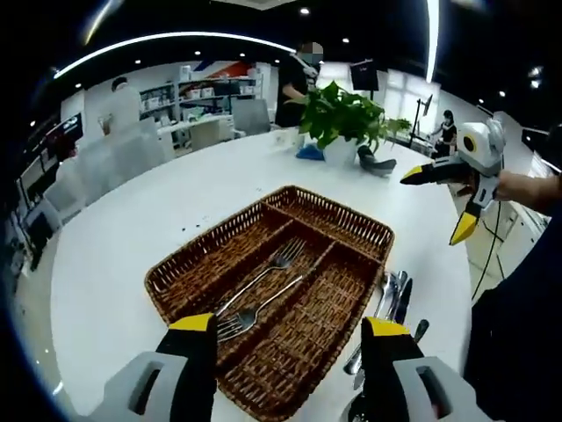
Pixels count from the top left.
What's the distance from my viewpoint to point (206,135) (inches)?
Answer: 93.1 in.
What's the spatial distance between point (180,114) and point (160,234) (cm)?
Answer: 414.0 cm.
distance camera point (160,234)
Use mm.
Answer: 328 mm.
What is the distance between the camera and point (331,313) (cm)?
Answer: 23.0 cm.
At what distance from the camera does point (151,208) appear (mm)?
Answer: 400 mm.
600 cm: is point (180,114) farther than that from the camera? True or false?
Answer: False.
